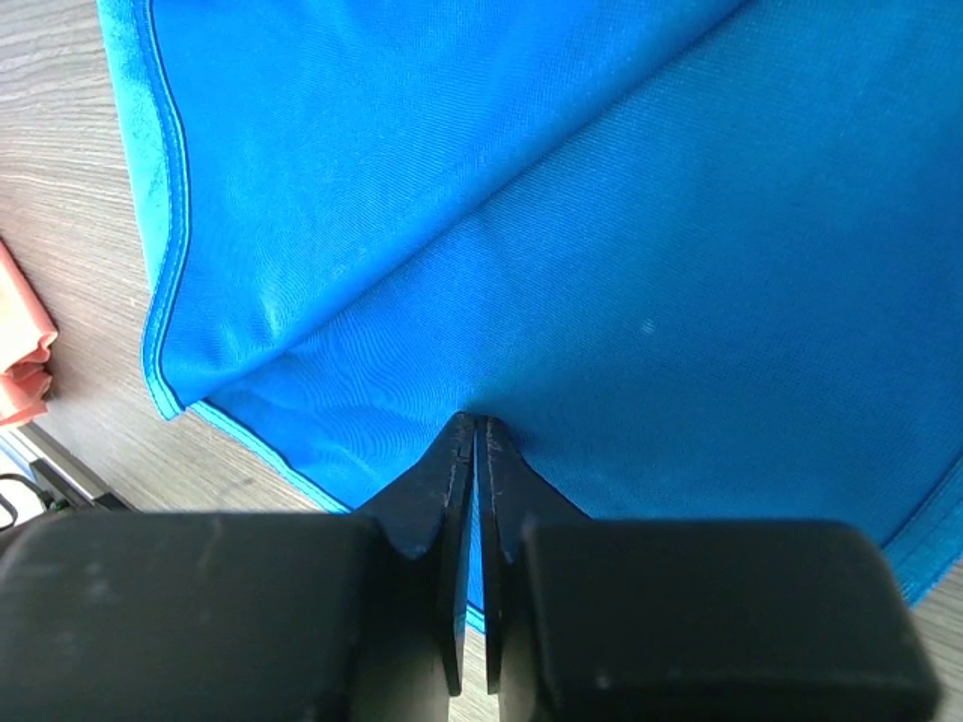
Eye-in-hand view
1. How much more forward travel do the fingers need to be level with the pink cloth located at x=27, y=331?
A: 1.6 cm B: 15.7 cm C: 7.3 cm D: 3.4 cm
B
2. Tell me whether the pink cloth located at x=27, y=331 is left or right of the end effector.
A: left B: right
A
